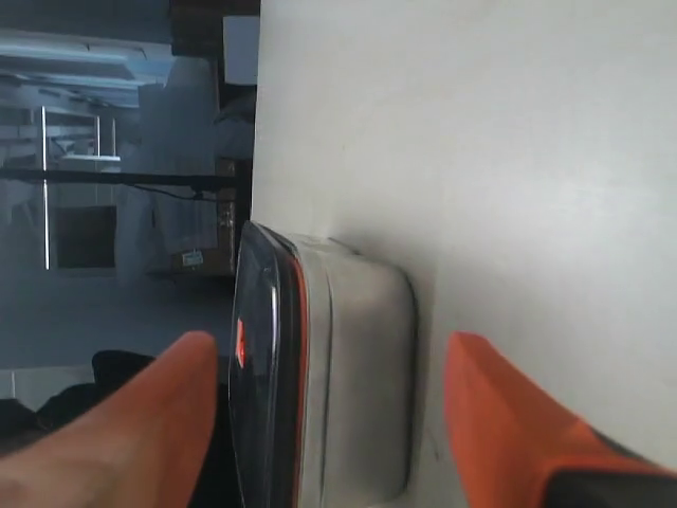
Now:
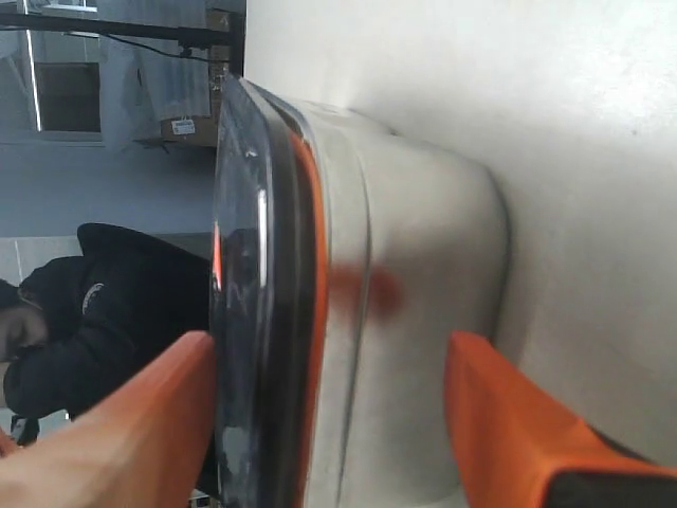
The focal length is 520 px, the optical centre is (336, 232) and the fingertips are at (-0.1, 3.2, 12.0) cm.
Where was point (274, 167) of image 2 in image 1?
[280, 277]
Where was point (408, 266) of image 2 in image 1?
[355, 327]
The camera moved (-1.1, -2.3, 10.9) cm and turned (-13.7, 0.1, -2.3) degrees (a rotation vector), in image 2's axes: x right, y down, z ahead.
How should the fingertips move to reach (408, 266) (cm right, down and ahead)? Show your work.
In image 1: (355, 327)
Lens distortion: small
With the camera's turn undone = (355, 327) rotated by (13.7, -0.1, 2.3) degrees = (353, 202)
Disparity in y = 202 − 266 = -64 px
Pixels from centre = 202 − 232 = -30 px
Depth = (focal length × move down − pixels from centre × move ahead) ÷ disparity = (520 × (-2.3) − (-30) × 10.9) ÷ (-64) = (-1196 − (-327)) ÷ (-64) = -869 ÷ (-64) = 13.6 cm
Right of the camera = (x − centre x) × depth ÷ focal length = (408 − 336) × 13.6 ÷ 520 = 1.9 cm
Down from the camera = (y − centre y) × depth ÷ focal length = (266 − 232) × 13.6 ÷ 520 = 0.9 cm
From the fingertips = (right, down, depth) − fingertips = (1.9, 0.9, 13.6) − (-0.1, 3.2, 12.0) = (2.0, -2.3, 1.6) cm
If I closed now, would that point be between the fingertips? no
